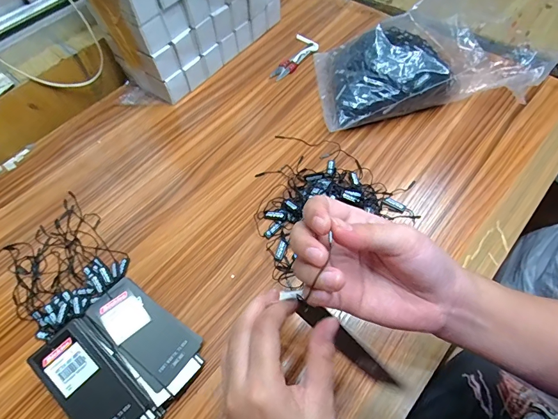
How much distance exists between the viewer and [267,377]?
0.210 metres

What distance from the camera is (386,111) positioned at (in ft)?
1.612

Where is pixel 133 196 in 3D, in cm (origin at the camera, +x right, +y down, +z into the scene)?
(-19.7, -1.8, 48.2)

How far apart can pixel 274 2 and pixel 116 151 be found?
372mm

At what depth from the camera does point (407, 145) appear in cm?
49.9

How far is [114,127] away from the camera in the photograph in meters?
0.555

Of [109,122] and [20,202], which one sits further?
[109,122]

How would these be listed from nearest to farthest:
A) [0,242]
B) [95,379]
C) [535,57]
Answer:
[95,379], [0,242], [535,57]

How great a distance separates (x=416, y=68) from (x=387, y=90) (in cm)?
4.7

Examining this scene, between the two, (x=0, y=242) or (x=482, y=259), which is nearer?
(x=482, y=259)

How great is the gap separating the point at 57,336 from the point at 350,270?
11.17 inches

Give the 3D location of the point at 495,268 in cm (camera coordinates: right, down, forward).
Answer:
(24.4, 6.6, 39.9)

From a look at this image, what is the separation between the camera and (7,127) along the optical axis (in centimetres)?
53.2

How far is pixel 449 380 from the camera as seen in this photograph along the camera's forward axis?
0.402 meters

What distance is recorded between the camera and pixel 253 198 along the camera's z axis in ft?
1.516

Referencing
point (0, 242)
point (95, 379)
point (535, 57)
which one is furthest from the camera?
point (535, 57)

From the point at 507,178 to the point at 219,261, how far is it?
0.380 m

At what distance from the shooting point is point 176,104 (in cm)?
57.4

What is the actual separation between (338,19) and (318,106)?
9.52 inches

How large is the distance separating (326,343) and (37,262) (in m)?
0.389

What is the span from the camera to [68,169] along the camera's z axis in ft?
1.686

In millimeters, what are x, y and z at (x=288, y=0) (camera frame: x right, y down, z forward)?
(20, -416, 709)

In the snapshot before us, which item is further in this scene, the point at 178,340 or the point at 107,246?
the point at 107,246
